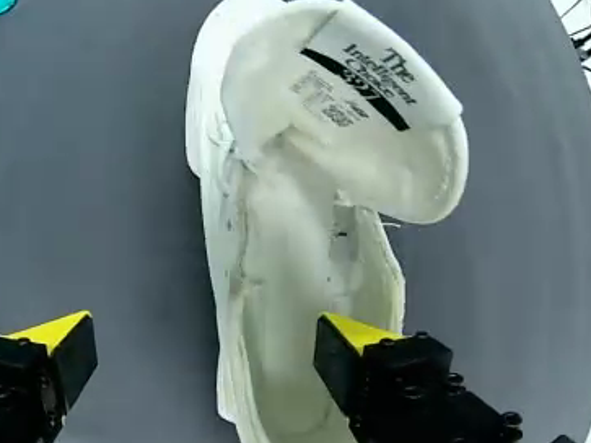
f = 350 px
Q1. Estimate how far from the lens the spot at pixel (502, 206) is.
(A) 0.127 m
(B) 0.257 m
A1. (B) 0.257 m

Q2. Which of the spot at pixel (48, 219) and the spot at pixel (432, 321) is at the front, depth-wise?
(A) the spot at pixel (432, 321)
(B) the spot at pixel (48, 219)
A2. (B) the spot at pixel (48, 219)

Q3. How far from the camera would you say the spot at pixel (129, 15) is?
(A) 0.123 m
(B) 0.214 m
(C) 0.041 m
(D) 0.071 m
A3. (B) 0.214 m

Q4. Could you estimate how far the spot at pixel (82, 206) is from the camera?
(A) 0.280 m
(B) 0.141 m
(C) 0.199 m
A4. (C) 0.199 m

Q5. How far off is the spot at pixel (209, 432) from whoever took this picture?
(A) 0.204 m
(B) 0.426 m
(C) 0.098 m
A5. (A) 0.204 m

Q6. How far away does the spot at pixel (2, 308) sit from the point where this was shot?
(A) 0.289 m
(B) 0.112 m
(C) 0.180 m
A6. (C) 0.180 m

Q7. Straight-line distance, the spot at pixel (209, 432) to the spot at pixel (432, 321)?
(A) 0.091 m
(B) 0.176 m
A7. (B) 0.176 m

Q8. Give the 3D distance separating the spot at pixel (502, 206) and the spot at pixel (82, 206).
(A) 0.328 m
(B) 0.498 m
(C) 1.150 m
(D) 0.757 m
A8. (A) 0.328 m

